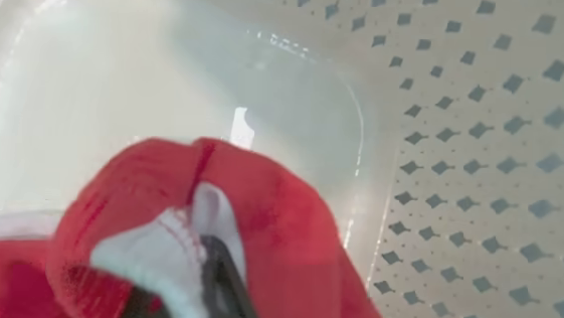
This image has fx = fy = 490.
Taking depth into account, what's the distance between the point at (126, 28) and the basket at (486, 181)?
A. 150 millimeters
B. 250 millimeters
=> A. 150 millimeters
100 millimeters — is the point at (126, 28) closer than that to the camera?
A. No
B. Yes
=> A. No
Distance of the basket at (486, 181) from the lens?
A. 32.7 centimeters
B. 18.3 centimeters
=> B. 18.3 centimeters
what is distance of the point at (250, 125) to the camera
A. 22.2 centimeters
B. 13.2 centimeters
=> A. 22.2 centimeters
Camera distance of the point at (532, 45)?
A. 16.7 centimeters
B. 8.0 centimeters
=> A. 16.7 centimeters
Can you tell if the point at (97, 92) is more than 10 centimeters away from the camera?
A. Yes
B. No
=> A. Yes
